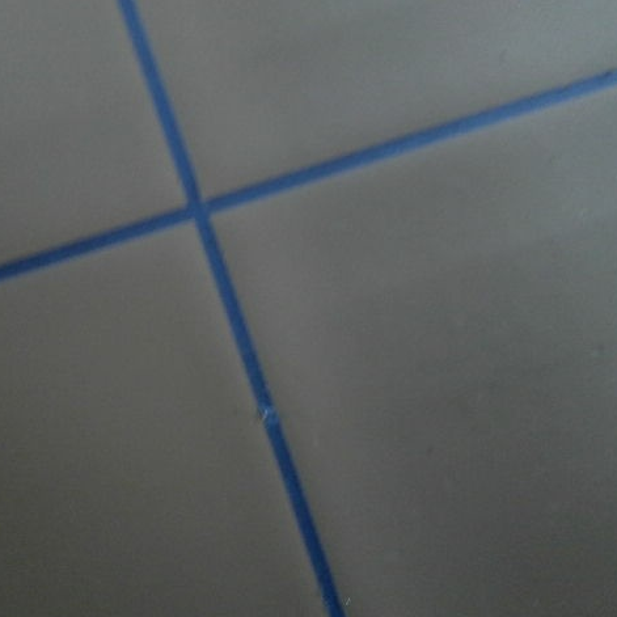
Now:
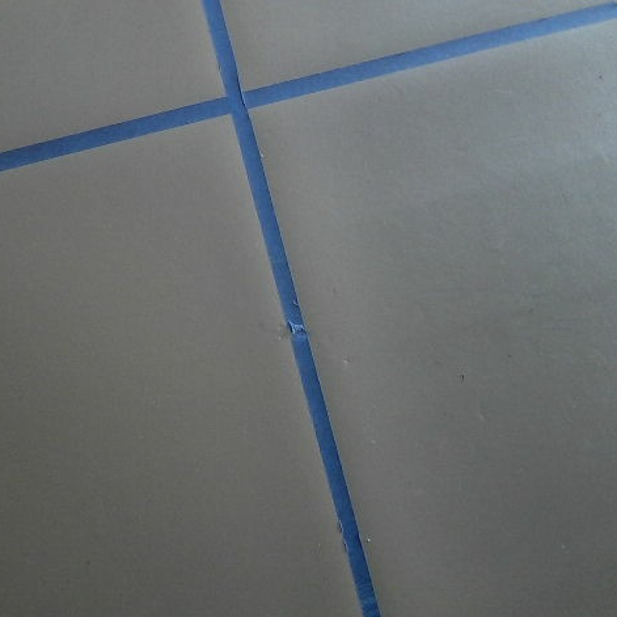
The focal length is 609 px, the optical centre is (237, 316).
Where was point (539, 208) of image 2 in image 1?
[495, 289]
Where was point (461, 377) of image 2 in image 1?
[426, 451]
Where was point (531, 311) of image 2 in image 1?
[491, 386]
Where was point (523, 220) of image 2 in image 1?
[480, 301]
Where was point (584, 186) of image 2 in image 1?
[541, 264]
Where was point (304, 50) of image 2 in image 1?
[260, 158]
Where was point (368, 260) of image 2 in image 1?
[331, 347]
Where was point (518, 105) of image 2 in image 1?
[470, 191]
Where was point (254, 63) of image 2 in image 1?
[214, 174]
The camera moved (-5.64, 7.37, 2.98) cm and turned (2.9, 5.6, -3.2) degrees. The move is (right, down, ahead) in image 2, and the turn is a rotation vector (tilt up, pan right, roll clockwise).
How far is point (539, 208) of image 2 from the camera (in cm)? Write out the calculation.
In image 1: (495, 289)
Lens distortion: small
Corrected for the turn = (495, 289) rotated by (-2.9, -5.6, 3.2) degrees = (428, 333)
Parallax in y = 333 - 208 = 125 px
Pixels from centre = 333 - 316 = 17 px
Depth = (focal length · move down - pixels from centre · move ahead) / parallax = (609 · 7.37 - 17 · 2.98) / 125 = (4488.33 - 50.66) / 125 = 4437.67 / 125 = 35.5 cm
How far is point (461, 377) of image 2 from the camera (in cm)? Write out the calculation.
In image 1: (426, 451)
Lens distortion: small
Corrected for the turn = (426, 451) rotated by (-2.9, -5.6, 3.2) degrees = (356, 489)
Parallax in y = 489 - 377 = 112 px
Pixels from centre = 489 - 316 = 173 px
Depth = (focal length · move down - pixels from centre · move ahead) / parallax = (609 · 7.37 - 173 · 2.98) / 112 = (4488.33 - 515.54) / 112 = 3972.79 / 112 = 35.5 cm
